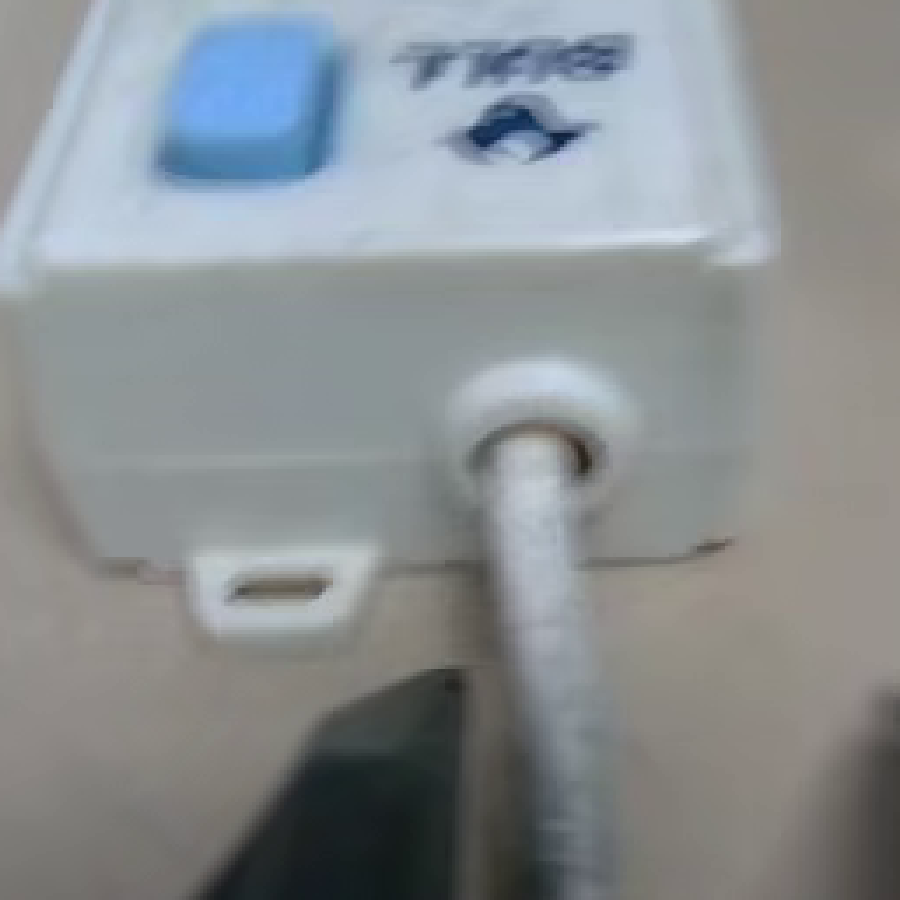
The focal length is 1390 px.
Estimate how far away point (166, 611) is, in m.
0.119
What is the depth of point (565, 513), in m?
0.107
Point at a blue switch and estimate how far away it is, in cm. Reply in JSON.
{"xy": [250, 103], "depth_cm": 10.6}
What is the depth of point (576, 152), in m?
0.105
